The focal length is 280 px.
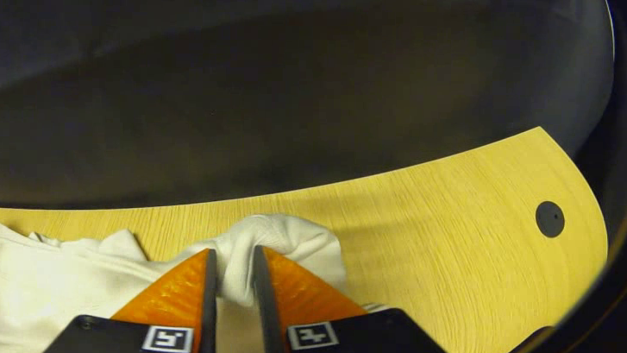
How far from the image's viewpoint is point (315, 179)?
29.2 centimetres

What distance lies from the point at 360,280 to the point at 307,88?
0.175m

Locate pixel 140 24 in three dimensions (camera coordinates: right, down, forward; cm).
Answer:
(-10.7, -11.1, 12.7)

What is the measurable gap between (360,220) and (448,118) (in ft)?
0.508

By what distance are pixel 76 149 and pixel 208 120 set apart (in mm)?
138

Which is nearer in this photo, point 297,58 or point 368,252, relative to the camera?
point 297,58

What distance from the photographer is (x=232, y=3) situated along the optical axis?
5.39 inches

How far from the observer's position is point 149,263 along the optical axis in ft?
0.629

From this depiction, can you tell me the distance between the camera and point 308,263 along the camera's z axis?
0.481 feet

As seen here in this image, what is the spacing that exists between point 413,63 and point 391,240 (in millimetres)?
169

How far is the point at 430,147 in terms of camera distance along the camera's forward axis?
30.2 cm

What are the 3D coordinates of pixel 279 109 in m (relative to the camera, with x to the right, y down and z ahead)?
(-0.026, -0.060, 0.212)

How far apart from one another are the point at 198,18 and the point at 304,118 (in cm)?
12.2

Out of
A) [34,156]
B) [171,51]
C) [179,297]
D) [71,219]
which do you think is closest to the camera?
[179,297]

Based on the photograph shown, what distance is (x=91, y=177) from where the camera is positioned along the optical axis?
0.708 ft

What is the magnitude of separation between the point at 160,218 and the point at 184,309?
19.2cm

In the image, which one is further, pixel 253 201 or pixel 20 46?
pixel 253 201

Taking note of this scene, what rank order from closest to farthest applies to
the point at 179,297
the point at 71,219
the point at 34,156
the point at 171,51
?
the point at 179,297 → the point at 171,51 → the point at 34,156 → the point at 71,219

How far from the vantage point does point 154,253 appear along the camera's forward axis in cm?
21.2

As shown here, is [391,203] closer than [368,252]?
No

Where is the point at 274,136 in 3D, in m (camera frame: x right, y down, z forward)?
(-0.033, -0.038, 0.233)

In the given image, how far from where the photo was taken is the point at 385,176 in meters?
0.292

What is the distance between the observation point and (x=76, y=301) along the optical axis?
146 millimetres
